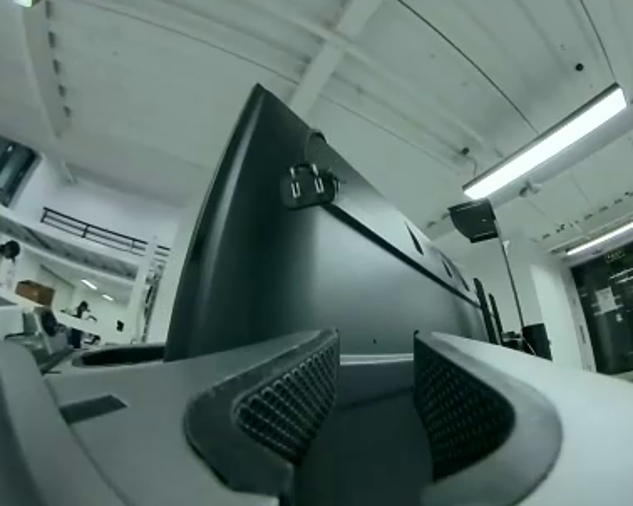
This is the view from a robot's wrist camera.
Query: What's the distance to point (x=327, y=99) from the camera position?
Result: 1404 millimetres.
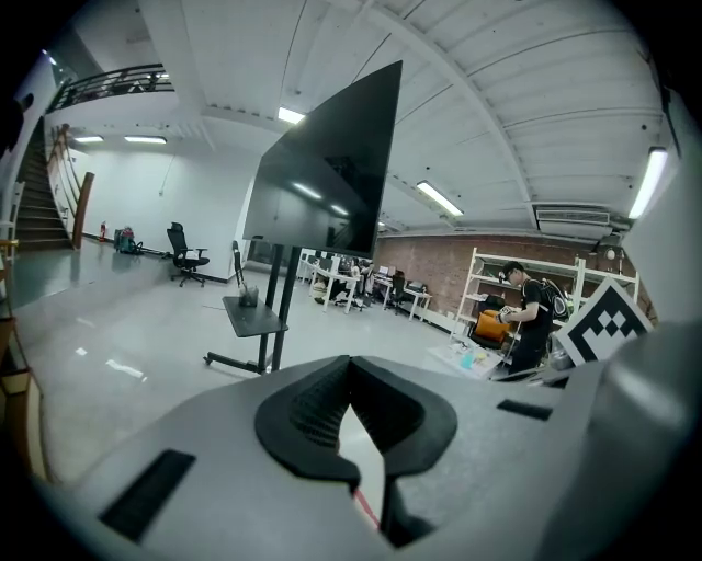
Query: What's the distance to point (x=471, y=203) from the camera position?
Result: 2721 millimetres.
